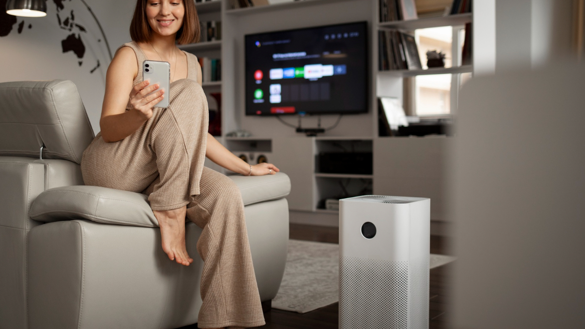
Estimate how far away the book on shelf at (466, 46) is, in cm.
392.2
